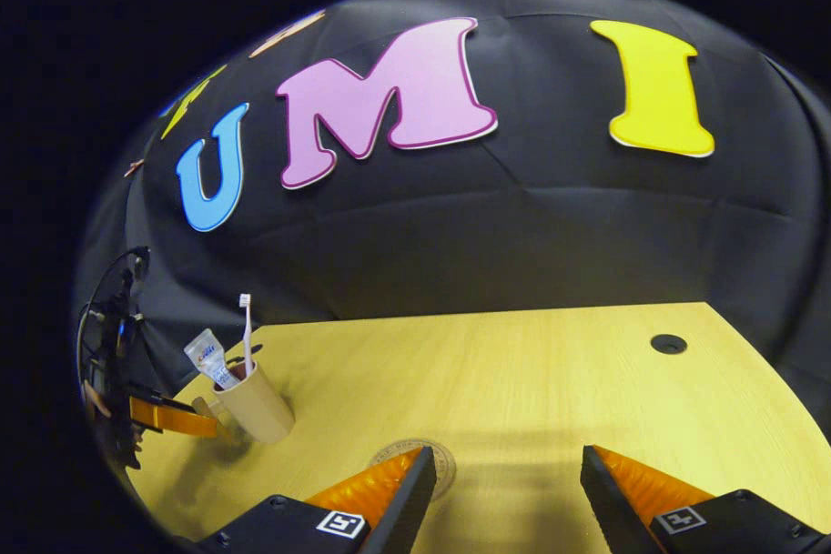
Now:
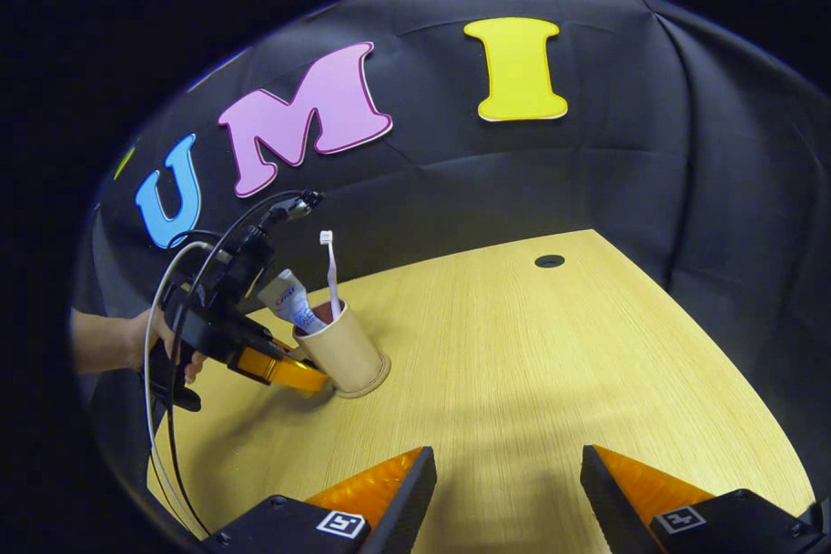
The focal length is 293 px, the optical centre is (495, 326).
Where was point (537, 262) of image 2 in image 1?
[656, 340]
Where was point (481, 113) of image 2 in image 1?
[612, 131]
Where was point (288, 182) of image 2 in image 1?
[349, 179]
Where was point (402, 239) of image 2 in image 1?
[486, 280]
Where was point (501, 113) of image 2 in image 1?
[638, 137]
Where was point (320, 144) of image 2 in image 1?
[397, 135]
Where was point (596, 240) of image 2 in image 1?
[719, 318]
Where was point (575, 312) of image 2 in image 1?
[716, 434]
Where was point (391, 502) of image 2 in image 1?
on the gripper
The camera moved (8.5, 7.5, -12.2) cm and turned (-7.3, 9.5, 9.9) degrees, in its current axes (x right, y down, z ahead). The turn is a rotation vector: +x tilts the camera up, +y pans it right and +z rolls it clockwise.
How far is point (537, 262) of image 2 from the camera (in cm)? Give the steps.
Match in image 1: (656, 340)
Lens distortion: too large to triangulate
Depth by eye ≈ 50.6 cm
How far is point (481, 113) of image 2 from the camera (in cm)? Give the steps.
Match in image 1: (612, 131)
Lens distortion: too large to triangulate
Depth by eye ≈ 38.8 cm
